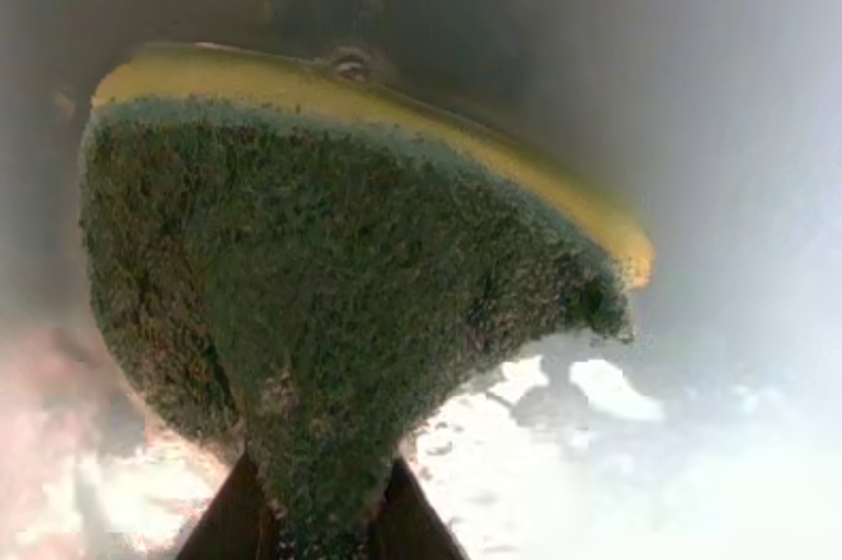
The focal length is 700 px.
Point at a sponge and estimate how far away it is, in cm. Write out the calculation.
Pixel: (316, 299)
Edge pixels: (103, 79), (438, 407)
Size in pixels = √((438 − 103)² + (407 − 79)²) = 469 px
Real size ≈ 5.2 cm
Distance from the camera = focal length × real size ÷ size in pixels = 700 × 5.2 ÷ 469 = 7.8 cm
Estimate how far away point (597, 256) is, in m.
0.08
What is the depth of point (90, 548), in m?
0.10
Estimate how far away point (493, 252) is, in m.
0.07
